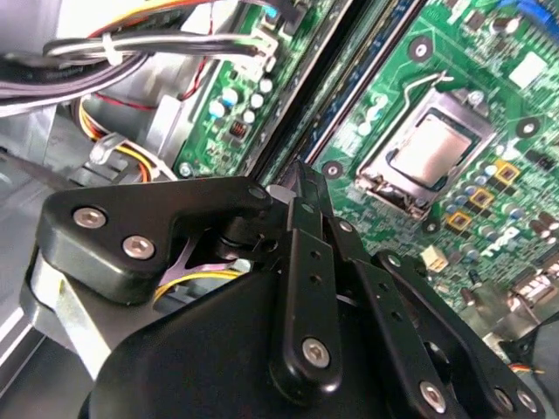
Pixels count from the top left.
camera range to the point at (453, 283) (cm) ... 24.1
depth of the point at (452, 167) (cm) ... 19.1
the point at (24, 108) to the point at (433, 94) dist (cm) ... 17.7
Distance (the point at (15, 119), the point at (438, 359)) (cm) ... 18.2
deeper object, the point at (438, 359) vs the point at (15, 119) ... point at (15, 119)
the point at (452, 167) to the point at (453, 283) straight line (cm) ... 9.4
